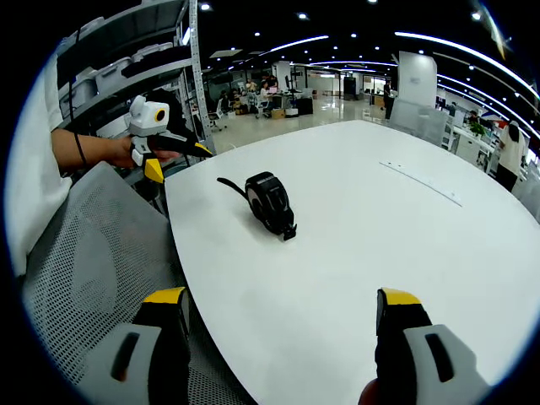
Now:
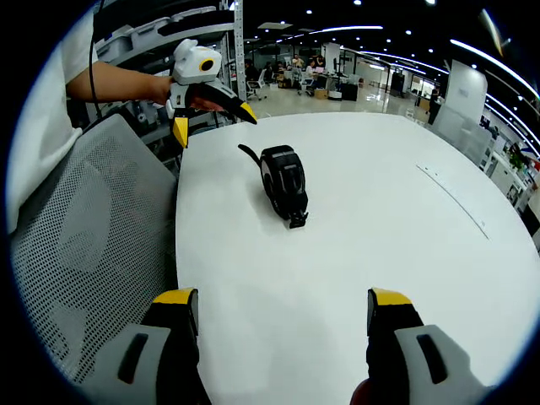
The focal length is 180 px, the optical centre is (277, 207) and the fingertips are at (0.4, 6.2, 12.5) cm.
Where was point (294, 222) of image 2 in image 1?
[286, 235]
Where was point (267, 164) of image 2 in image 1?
[254, 190]
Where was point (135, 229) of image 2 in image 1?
[143, 269]
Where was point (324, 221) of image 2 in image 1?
[312, 230]
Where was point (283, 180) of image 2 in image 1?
[270, 202]
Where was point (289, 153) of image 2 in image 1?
[271, 178]
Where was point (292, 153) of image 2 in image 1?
[273, 178]
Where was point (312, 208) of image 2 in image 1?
[298, 221]
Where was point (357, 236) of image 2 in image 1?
[342, 236]
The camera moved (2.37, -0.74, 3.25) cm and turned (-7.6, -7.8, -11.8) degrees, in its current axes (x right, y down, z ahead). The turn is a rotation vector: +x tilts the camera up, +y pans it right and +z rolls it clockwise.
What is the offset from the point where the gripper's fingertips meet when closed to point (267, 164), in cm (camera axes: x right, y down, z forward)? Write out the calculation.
In image 1: (254, 190)
Lens distortion: small
Without the rotation = (254, 190) rotated by (7.6, 7.8, 11.8) degrees = (285, 164)
Shift in x = 285 - 267 = 18 px
Pixels from centre = 285 - 277 = 8 px
Depth = (focal length * move right - pixels from centre * move ahead) / shift = (180 * 2.37 - 8 * 3.25) / 18 = (426.6 - 26) / 18 = 400.6 / 18 = 22.3 cm
Right of the camera ~ -1.2 cm
Down from the camera ~ -5.5 cm
Offset = (right, down, depth) - fingertips = (-1.2, -5.5, 22.3) - (0.4, 6.2, 12.5) = (-1.6, -11.7, 9.8) cm
Between the fingers? no
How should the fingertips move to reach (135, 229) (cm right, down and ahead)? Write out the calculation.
In image 1: (143, 269)
Lens distortion: large, but it has little effect on this depth
Without the rotation = (143, 269) rotated by (7.6, 7.8, 11.8) degrees = (174, 216)
Shift in x = 174 - 135 = 39 px
Pixels from centre = 174 - 277 = -103 px
Depth = (focal length * move right - pixels from centre * move ahead) / shift = (180 * 2.37 - (-103) * 3.25) / 39 = (426.6 - (-334.75)) / 39 = 761.35 / 39 = 19.5 cm
Right of the camera ~ -20.2 cm
Down from the camera ~ 3.1 cm
Offset = (right, down, depth) - fingertips = (-20.2, 3.1, 19.5) - (0.4, 6.2, 12.5) = (-20.6, -3.1, 7.0) cm
Between the fingers? no
